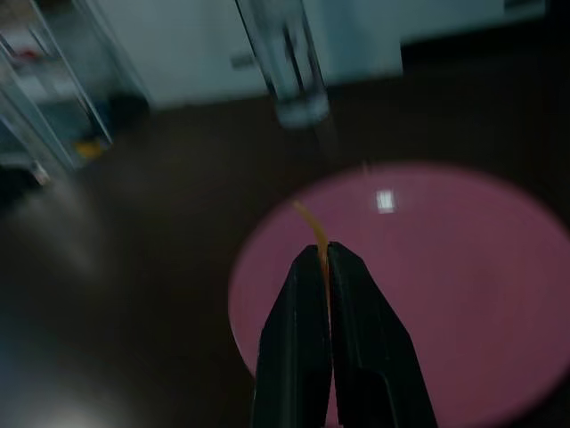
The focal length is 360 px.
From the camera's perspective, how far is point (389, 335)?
0.074 m

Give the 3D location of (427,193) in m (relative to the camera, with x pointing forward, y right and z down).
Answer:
(0.271, 0.106, -0.013)

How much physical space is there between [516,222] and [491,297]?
0.055 metres

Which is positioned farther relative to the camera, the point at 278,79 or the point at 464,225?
the point at 278,79

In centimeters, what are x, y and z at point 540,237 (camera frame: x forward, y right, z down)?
(21.1, 14.8, 1.5)

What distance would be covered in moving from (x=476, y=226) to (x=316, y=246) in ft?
0.587

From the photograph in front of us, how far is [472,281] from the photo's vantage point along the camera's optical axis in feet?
0.700

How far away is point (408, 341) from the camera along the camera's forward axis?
75 mm

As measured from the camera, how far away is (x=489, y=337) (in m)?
0.183

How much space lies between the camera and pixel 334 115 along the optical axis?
0.495 meters

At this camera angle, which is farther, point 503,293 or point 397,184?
point 397,184

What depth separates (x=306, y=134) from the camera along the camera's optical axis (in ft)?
1.570

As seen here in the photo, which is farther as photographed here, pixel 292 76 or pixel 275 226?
pixel 292 76

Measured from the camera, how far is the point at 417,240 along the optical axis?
25.3 centimetres

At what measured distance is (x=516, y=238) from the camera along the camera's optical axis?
8.61 inches

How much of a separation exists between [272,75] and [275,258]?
0.255 metres

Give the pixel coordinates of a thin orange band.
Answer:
[319,232]

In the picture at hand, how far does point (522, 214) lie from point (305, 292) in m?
0.205
